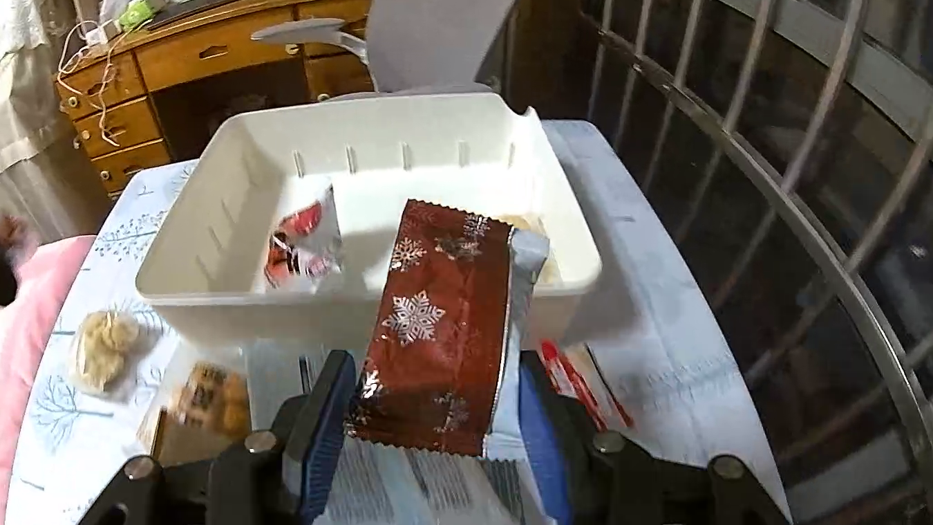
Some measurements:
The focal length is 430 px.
Against the red-white packet, in depth from the camera, the dark red snowflake wrapper is closer.
For the red-white packet versus the dark red snowflake wrapper in the camera frame, the vertical direction is up.
In order to be centred horizontally, the red-white packet would have to be shifted to the right.
